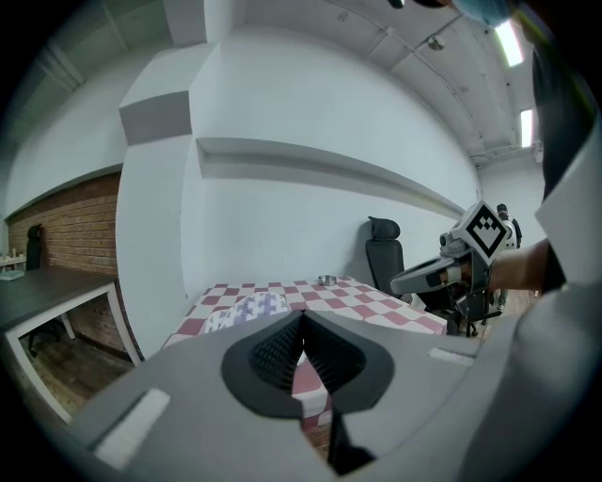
[INFO] point (191, 331) distance from lens: 28.5 cm
[INFO] true distance point (332, 221) to point (191, 331): 85.6 cm
[INFO] sensor-to-point (332, 221) distance: 88.0 cm
[INFO] point (364, 136) distance from viewpoint: 74.7 cm
[INFO] range delta point (392, 120) minus point (188, 126): 40.1 cm
[INFO] point (277, 271) distance from lens: 78.8 cm
